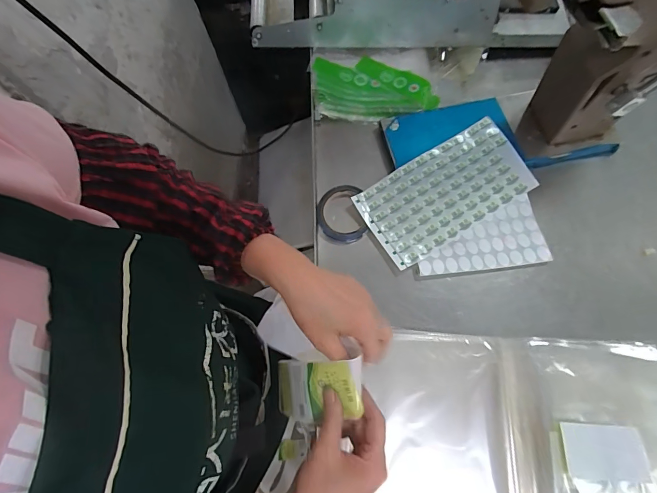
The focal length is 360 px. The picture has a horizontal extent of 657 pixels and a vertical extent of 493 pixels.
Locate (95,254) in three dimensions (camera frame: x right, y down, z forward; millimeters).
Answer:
(-155, 6, 241)

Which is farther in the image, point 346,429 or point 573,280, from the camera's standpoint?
point 573,280

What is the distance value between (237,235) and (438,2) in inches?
19.83

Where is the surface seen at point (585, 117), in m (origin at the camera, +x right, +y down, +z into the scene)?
(0.387, -0.194, 0.546)

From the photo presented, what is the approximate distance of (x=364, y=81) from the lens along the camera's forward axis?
0.634 m

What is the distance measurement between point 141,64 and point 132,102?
0.091 metres

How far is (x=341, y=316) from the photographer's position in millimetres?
348

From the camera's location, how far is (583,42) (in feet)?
1.576

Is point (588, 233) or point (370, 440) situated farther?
point (588, 233)

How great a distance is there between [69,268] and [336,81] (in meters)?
0.522

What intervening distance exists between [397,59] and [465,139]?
0.198m

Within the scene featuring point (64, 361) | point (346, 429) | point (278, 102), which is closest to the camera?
point (64, 361)

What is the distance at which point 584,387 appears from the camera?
45.5 cm

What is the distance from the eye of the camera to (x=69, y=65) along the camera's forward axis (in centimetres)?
56.1

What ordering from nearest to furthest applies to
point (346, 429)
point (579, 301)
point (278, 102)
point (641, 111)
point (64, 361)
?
point (64, 361), point (346, 429), point (579, 301), point (641, 111), point (278, 102)

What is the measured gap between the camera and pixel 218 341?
35.0 centimetres

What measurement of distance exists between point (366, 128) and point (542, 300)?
388mm

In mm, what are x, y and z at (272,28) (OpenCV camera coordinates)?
(-91, -352, 585)

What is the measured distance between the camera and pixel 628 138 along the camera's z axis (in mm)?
610

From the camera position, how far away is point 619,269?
0.556m

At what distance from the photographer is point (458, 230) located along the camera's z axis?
566 millimetres

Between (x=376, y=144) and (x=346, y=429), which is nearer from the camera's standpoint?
(x=346, y=429)

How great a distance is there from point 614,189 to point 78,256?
2.412 feet
